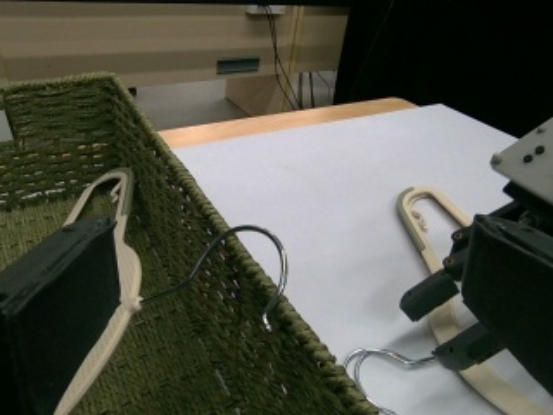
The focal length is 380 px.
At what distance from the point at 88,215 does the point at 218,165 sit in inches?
6.71

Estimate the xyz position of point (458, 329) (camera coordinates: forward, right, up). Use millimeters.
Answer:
(301, 142, -95)

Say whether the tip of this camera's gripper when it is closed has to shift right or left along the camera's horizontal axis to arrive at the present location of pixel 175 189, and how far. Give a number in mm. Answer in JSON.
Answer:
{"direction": "left", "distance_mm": 64}

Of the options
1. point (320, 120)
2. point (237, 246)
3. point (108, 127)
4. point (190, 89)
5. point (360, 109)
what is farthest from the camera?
point (190, 89)

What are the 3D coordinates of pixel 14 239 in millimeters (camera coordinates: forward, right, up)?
(307, -227, -28)

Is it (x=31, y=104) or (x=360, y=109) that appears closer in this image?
(x=31, y=104)

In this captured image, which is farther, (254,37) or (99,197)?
(254,37)

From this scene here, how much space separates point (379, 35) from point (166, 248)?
1432 millimetres

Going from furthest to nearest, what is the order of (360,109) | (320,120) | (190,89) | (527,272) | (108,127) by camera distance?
(190,89) → (360,109) → (320,120) → (108,127) → (527,272)

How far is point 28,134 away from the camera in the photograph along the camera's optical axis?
1.039 ft

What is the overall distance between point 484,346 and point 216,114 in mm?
1965

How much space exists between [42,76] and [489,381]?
1471 mm

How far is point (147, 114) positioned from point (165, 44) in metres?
0.620

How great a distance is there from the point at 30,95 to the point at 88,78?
5.0cm

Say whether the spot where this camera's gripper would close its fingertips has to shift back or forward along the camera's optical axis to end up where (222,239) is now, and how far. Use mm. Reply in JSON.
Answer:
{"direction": "forward", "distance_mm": 60}

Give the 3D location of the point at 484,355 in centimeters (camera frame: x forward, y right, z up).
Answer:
(23.1, 12.3, -8.8)

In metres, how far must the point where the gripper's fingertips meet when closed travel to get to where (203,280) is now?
0.132

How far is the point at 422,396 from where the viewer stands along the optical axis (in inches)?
10.05

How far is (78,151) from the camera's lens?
353 millimetres

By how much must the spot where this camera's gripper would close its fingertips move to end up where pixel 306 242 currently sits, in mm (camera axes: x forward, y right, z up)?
(252, 27, -27)

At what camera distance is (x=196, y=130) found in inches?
22.63

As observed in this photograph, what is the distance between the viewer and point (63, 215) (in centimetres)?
34.2

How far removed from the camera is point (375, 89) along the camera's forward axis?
1.585m

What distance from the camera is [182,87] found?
2.317 m

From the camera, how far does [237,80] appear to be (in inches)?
82.49

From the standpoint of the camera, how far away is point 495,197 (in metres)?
0.487

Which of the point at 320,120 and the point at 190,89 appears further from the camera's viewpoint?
the point at 190,89
